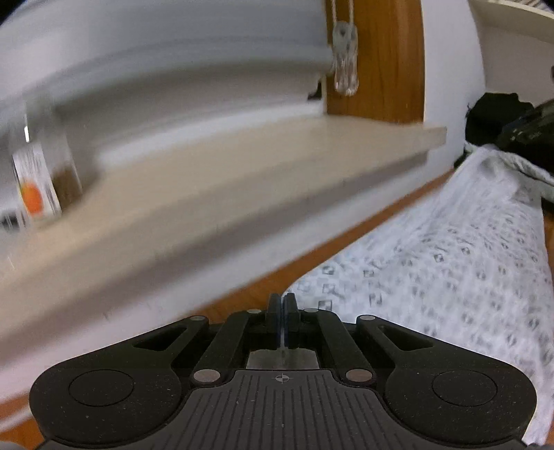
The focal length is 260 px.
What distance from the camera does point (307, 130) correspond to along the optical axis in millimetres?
230

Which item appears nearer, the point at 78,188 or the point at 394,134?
the point at 78,188

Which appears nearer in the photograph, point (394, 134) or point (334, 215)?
point (394, 134)

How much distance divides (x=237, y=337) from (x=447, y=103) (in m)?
0.485

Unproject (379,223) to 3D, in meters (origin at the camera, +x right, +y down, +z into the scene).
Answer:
(0.116, -0.012, 0.294)

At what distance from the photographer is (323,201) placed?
246 mm

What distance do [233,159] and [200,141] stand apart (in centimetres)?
8.4

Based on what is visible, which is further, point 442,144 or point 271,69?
point 442,144

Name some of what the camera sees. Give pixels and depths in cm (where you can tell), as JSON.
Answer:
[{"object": "wooden bench", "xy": [242, 297], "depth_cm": 20.9}, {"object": "patterned white garment", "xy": [450, 270]}]

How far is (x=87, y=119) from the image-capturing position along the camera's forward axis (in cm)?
15.4

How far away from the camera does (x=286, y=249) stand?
24.0 centimetres

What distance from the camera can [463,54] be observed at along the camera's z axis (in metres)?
0.337

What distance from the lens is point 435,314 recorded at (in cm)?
15.9

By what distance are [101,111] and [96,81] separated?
36 mm

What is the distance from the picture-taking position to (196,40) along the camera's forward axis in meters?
0.168

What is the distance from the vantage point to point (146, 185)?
138 millimetres

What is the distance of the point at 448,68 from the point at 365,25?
22.3cm

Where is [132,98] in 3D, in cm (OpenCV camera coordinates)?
(-12.9, -11.8, 17.4)
